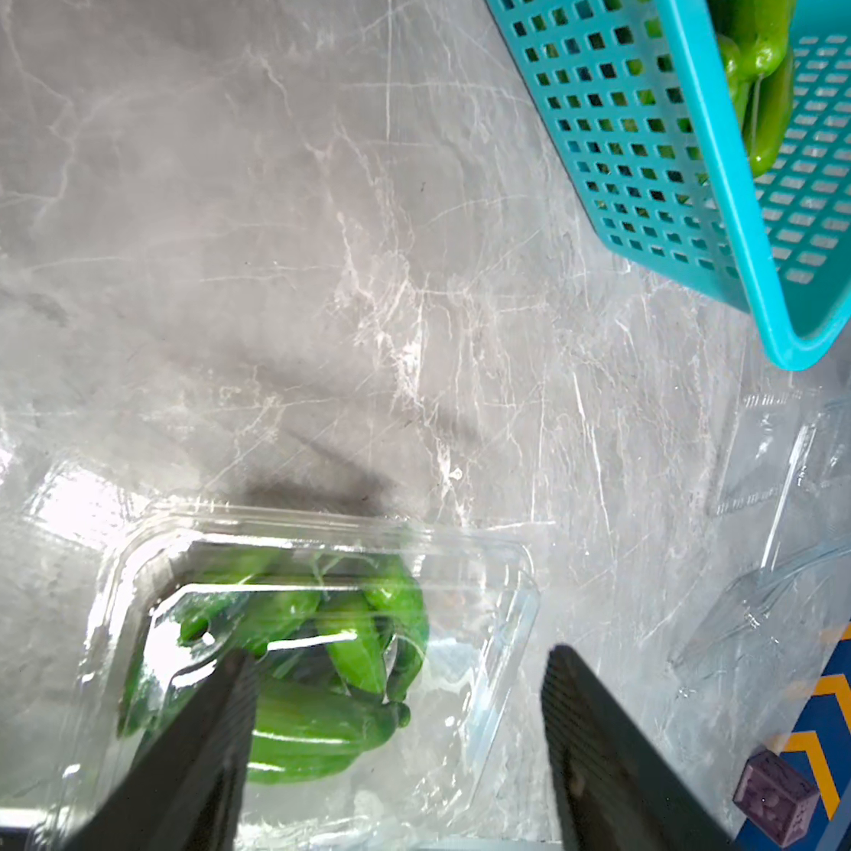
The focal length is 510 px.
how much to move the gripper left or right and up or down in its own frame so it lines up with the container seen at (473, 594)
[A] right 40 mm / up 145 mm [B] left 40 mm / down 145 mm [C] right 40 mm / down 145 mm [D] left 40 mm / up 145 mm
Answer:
C
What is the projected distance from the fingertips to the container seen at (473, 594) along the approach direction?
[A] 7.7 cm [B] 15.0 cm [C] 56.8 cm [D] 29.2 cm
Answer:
B
